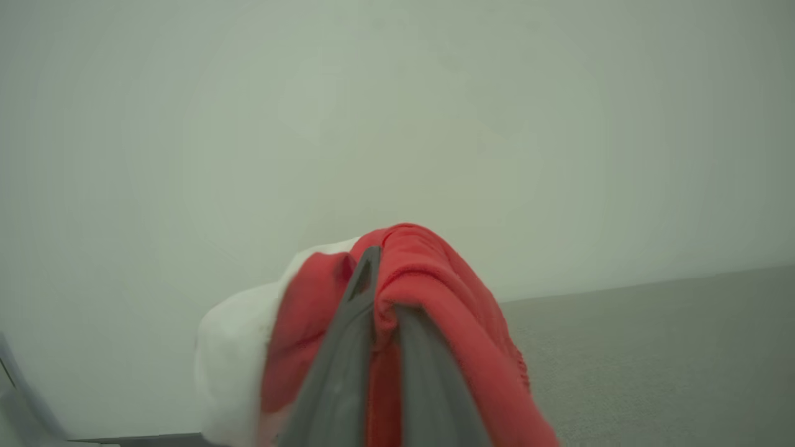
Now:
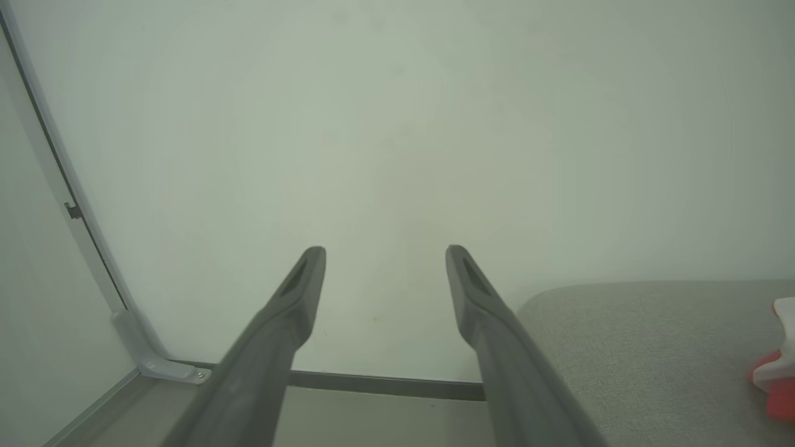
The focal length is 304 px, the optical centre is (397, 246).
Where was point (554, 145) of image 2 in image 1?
[431, 195]
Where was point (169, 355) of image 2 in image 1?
[68, 435]
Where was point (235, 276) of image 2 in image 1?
[143, 334]
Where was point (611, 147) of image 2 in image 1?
[474, 195]
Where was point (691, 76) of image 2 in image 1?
[523, 140]
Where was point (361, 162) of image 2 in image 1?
[270, 215]
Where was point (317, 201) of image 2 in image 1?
[229, 252]
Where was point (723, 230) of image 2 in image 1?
[568, 252]
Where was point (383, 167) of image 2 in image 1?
[290, 218]
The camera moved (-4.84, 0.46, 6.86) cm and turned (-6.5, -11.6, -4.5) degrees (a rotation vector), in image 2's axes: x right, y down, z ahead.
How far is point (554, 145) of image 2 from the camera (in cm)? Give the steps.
Same point in image 1: (431, 195)
Lens distortion: small
Corrected for the turn = (431, 195) rotated by (6.5, 11.6, 4.5) degrees = (503, 161)
Disparity in x = 503 - 554 = -51 px
Pixels from centre = 503 - 397 = 106 px
Depth = (focal length · move right - pixels from centre · move ahead) / disparity = (304 · (-4.84) - 106 · 6.86) / (-51) = (-1471.36 - 727.16) / (-51) = -2198.52 / (-51) = 43.1 cm
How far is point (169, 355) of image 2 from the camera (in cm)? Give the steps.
Same point in image 1: (68, 435)
Lens distortion: too large to triangulate
Depth ≈ 80.4 cm
